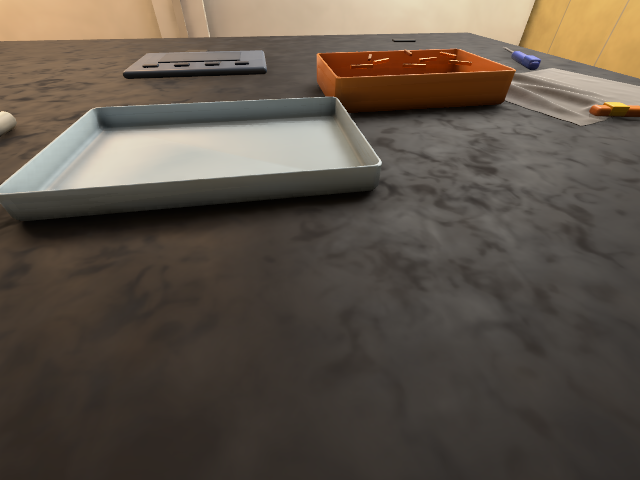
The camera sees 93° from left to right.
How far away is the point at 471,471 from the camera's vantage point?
12.8 cm

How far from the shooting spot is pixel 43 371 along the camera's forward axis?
0.16m

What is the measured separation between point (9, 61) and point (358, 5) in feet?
4.82

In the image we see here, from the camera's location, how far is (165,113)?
0.41m

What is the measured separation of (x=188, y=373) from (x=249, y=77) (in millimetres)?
610

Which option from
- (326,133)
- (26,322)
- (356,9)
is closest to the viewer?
(26,322)

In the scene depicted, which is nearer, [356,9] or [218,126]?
[218,126]

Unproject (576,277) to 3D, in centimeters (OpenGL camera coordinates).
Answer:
(17.8, -2.6, -21.1)

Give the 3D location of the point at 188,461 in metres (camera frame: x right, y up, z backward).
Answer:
(-0.056, -0.095, -0.130)

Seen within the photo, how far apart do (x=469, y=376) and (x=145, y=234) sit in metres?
0.25

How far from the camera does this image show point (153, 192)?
25.4 cm

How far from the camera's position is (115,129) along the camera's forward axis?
1.306ft

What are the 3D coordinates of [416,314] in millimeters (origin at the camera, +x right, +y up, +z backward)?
(60, -46, -187)

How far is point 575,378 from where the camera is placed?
15.8 centimetres

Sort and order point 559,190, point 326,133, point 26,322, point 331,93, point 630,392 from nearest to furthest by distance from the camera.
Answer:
point 630,392 < point 26,322 < point 559,190 < point 326,133 < point 331,93

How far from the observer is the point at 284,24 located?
5.077 ft

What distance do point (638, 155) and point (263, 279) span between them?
45.6 centimetres

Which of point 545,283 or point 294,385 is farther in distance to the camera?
point 545,283

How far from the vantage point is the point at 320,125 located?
0.41 m

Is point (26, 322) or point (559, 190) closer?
point (26, 322)

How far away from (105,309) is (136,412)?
0.07 metres

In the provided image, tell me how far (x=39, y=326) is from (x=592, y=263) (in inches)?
14.52

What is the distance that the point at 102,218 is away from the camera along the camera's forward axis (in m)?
0.26
